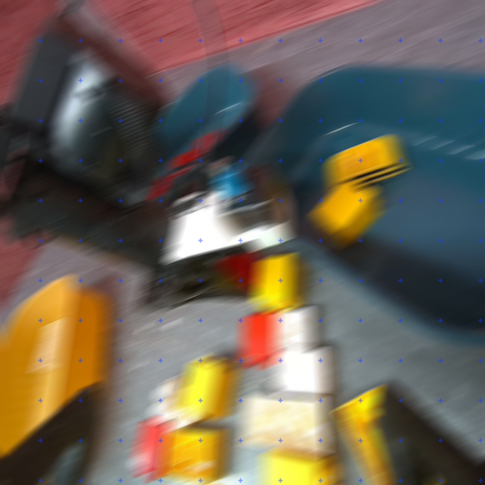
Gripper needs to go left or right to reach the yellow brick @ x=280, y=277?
right
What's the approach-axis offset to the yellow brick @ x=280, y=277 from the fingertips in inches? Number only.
5.9
